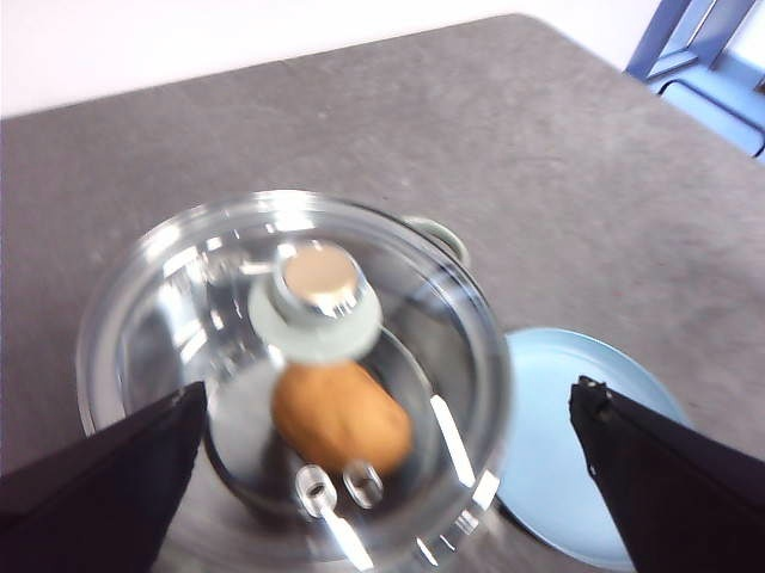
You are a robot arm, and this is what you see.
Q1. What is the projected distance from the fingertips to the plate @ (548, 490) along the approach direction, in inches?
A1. Roughly 9.0 in.

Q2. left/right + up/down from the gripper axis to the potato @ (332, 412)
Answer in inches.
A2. Left by 1.4 in, down by 4.5 in.

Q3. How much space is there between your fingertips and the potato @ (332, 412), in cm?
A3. 20.3 cm.

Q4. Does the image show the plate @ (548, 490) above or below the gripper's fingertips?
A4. Below.

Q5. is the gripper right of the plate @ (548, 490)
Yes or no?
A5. no

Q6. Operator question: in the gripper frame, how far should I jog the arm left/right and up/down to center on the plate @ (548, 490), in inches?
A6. Right by 4.8 in, down by 8.9 in.

